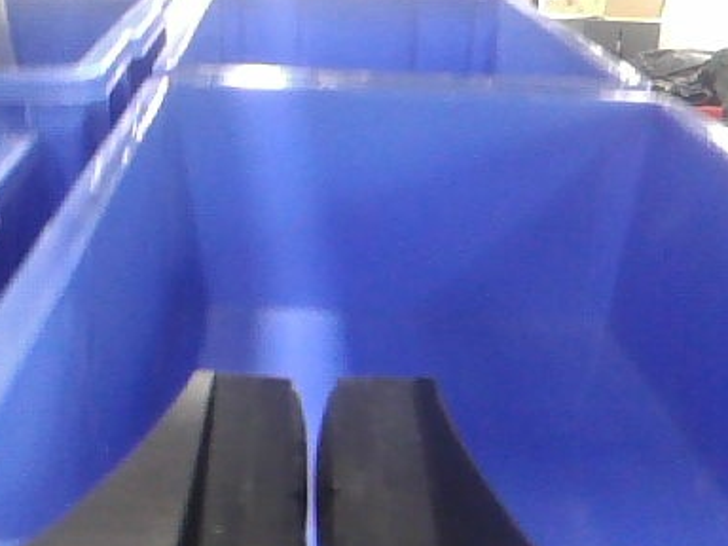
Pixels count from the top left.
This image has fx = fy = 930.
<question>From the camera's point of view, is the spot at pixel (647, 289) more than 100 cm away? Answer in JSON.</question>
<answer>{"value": false}</answer>
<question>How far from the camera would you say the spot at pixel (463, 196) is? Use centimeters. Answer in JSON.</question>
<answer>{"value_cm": 64.3}</answer>
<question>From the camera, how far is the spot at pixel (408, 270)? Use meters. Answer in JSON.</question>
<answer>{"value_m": 0.661}</answer>
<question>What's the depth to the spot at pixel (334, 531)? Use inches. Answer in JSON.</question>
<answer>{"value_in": 3.4}</answer>
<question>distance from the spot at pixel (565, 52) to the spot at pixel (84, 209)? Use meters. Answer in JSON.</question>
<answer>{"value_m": 0.533}</answer>
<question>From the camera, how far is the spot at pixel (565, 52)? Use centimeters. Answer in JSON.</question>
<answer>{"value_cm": 80.4}</answer>
